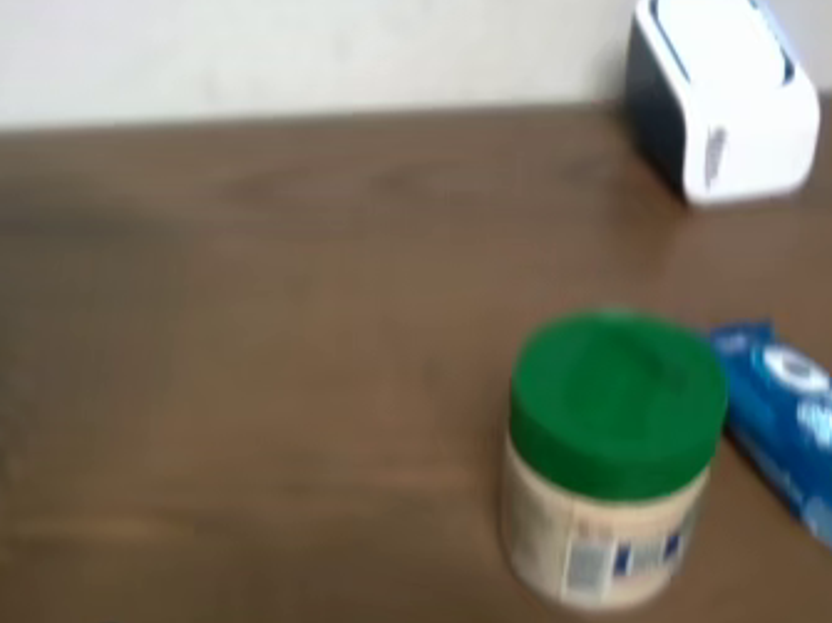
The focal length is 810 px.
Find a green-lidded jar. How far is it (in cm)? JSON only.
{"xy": [619, 378], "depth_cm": 24.6}
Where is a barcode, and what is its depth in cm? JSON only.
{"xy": [592, 552], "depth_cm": 25.4}
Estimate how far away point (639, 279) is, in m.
0.43
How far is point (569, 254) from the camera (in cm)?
44.4
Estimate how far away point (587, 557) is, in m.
0.26
